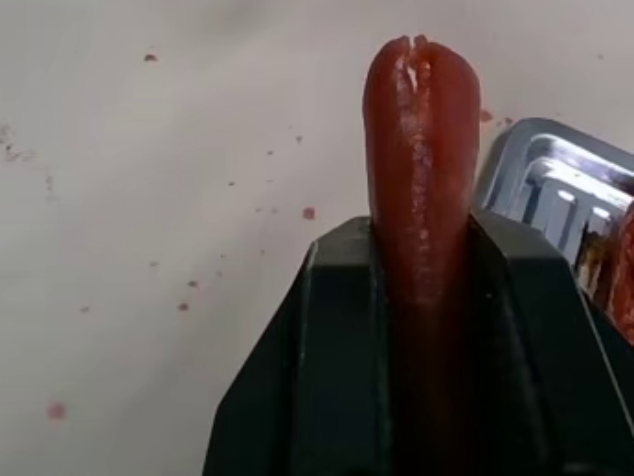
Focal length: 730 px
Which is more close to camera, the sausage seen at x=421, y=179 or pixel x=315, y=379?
pixel x=315, y=379
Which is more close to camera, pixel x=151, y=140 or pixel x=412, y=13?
pixel x=151, y=140
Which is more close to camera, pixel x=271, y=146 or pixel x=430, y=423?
pixel x=430, y=423
